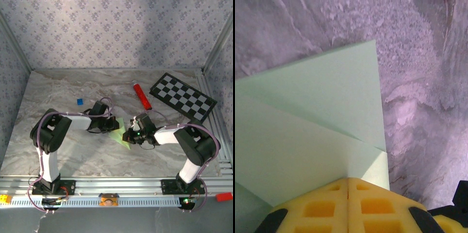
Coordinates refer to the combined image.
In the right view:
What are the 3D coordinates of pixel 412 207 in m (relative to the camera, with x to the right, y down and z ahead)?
(0.020, 0.030, 0.063)

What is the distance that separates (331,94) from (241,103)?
3.4 centimetres

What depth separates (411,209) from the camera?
0.062m

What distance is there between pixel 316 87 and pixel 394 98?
0.182 feet

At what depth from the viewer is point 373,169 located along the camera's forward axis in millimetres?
108

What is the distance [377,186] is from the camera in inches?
3.14

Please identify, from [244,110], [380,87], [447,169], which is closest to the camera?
[244,110]

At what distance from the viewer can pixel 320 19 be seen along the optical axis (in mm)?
68

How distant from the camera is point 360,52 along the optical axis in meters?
0.085

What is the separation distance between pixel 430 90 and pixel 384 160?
6.8 cm

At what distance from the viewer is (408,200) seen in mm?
68

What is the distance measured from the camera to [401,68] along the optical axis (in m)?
0.112

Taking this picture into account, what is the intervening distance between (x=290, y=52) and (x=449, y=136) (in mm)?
189

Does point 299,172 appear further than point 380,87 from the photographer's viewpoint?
No

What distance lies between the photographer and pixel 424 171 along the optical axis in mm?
169

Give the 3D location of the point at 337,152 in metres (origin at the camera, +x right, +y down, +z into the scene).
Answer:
(-0.006, 0.016, 0.086)

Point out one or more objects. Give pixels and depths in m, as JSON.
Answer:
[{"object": "paper", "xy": [297, 126], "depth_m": 0.070}]

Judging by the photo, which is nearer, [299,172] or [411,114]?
[299,172]
